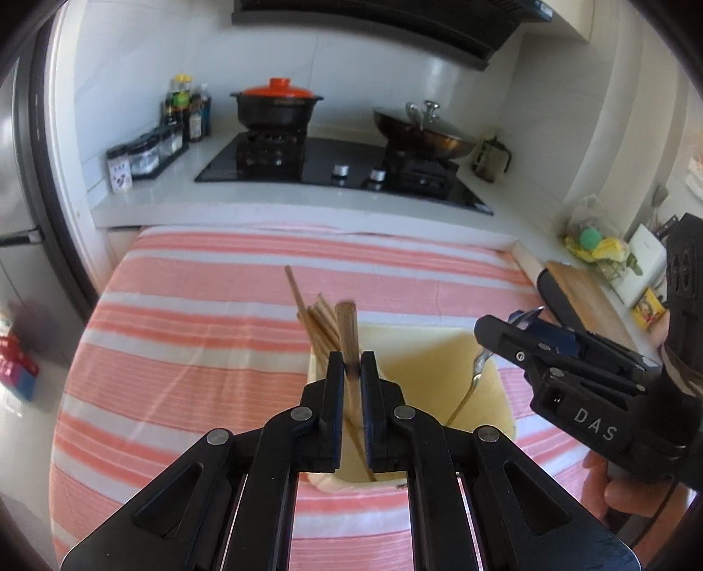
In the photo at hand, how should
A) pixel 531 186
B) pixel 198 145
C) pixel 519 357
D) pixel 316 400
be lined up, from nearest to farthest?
1. pixel 316 400
2. pixel 519 357
3. pixel 198 145
4. pixel 531 186

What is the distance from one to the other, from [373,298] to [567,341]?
1.000ft

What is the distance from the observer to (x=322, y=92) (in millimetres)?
768

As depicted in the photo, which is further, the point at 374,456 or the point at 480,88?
the point at 480,88

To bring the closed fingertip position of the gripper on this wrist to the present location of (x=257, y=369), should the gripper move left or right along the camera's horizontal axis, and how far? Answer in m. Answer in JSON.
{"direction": "left", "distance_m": 0.108}

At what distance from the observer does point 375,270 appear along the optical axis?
46.6 cm

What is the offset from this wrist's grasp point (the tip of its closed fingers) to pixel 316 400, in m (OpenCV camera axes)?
(-0.011, 0.003, -0.042)

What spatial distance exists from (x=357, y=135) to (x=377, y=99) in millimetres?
163

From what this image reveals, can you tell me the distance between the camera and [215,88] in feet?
2.192

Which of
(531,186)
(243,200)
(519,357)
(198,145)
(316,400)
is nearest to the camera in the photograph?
(316,400)

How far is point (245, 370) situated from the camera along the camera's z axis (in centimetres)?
29.3

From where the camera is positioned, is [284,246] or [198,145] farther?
[198,145]

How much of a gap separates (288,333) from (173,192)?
40.2cm

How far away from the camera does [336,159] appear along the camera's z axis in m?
0.685

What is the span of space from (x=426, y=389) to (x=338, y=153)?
2.302 ft

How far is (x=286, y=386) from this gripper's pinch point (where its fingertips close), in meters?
0.191

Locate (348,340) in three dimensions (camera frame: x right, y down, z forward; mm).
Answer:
(0, 24, 131)

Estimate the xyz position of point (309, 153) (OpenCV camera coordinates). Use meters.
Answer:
(-0.112, -0.386, 0.692)

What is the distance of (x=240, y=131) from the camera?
2.672ft

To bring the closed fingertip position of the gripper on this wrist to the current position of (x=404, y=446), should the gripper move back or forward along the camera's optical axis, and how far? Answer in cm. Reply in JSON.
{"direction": "back", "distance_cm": 6.1}

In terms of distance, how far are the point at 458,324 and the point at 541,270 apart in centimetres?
30.4

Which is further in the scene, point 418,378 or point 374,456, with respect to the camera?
point 418,378

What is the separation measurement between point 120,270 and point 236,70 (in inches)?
30.77

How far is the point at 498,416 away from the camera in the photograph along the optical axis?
18.5 cm

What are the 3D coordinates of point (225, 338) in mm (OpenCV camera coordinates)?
(-157, 61, 317)

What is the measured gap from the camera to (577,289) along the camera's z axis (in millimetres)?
448

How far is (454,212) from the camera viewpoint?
597 mm
